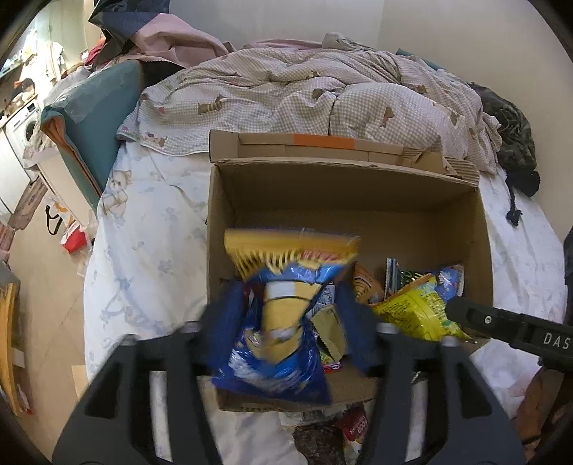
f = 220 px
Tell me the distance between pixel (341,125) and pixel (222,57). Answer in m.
I get 0.396 m.

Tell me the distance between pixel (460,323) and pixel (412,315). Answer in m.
I get 0.045 m.

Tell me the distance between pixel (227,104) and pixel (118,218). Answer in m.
I get 0.340 m.

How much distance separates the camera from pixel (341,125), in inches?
Looks like 15.1 in.

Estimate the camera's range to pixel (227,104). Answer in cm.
Pixel (227,104) sits about 43.8 cm away.

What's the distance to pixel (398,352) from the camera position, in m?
Approximately 0.060 m.

